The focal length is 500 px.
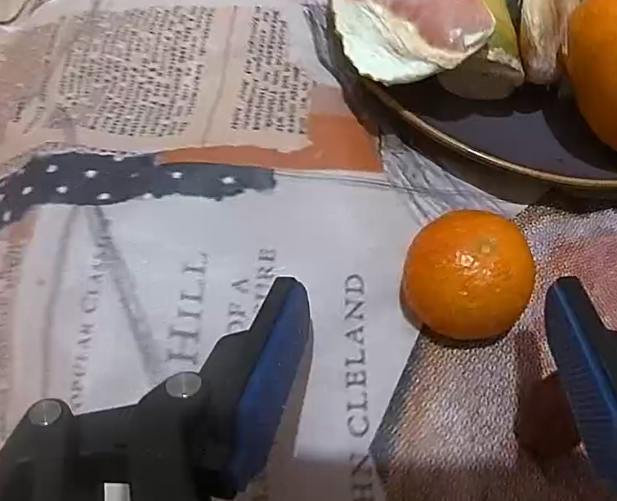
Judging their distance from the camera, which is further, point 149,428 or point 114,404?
point 114,404

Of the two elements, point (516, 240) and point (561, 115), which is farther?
point (561, 115)

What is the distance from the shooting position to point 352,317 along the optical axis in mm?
144

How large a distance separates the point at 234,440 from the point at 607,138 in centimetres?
14.9

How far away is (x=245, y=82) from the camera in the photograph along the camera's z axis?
0.605 ft

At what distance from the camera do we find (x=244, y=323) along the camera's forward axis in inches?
5.60

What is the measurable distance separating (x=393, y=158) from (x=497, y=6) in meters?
0.072

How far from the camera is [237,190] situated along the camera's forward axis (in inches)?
6.31

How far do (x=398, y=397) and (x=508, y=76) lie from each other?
118 mm

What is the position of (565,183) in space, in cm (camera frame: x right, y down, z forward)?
(8.3, -2.0, 14.8)

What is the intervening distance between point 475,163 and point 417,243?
53 mm

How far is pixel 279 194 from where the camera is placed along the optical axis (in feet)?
0.526

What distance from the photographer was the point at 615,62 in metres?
0.126

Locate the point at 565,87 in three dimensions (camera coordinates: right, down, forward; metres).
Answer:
(0.105, -0.066, 0.180)

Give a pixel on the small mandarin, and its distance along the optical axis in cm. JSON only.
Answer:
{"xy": [467, 273], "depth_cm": 12.3}

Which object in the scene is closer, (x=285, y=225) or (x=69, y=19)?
(x=285, y=225)

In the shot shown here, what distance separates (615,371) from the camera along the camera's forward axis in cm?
7.2

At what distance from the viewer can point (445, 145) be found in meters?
0.172
